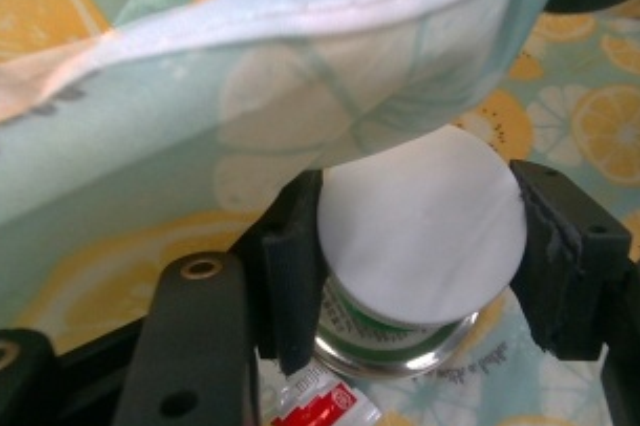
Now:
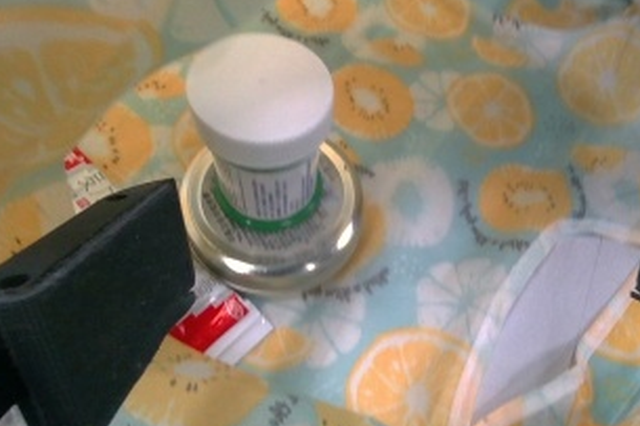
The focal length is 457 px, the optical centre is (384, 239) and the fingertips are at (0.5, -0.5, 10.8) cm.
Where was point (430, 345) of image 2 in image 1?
out of view
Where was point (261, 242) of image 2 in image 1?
[376, 335]
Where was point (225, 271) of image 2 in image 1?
[330, 358]
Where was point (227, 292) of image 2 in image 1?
[334, 382]
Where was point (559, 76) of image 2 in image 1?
out of view
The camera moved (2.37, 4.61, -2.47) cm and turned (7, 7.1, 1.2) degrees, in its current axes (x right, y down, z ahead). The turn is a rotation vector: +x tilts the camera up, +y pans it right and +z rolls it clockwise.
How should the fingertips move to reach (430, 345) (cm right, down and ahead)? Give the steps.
Match in image 1: out of view, so can't triangulate
Depth by eye ≈ 17.9 cm
Right of the camera = (x - centre x) * depth / focal length = (430 - 384) * 17.9 / 457 = 1.8 cm
Down from the camera = (y - centre y) * depth / focal length = (345 - 239) * 17.9 / 457 = 4.2 cm
Offset = (right, down, depth) - fingertips = (1.8, 4.2, 17.9) - (0.5, -0.5, 10.8) = (1.3, 4.7, 7.1) cm
Between the fingers? no
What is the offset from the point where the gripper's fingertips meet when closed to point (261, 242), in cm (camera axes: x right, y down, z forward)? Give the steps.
Match in image 1: (376, 335)
Lens distortion: small
Without the rotation = (376, 335) rotated by (-7, -7.1, -1.2) degrees = (320, 397)
Disparity in y = 397 - 242 = 155 px
Pixels from centre = 397 - 239 = 158 px
Depth = (focal length * move down - pixels from centre * move ahead) / disparity = (457 * 4.61 - 158 * (-2.47)) / 155 = (2106.77 - (-390.26)) / 155 = 2497.03 / 155 = 16.1 cm
Right of the camera = (x - centre x) * depth / focal length = (261 - 384) * 16.1 / 457 = -4.3 cm
Down from the camera = (y - centre y) * depth / focal length = (242 - 239) * 16.1 / 457 = 0.1 cm
Offset = (right, down, depth) - fingertips = (-4.3, 0.1, 16.1) - (0.5, -0.5, 10.8) = (-4.8, 0.6, 5.3) cm
Between the fingers? no
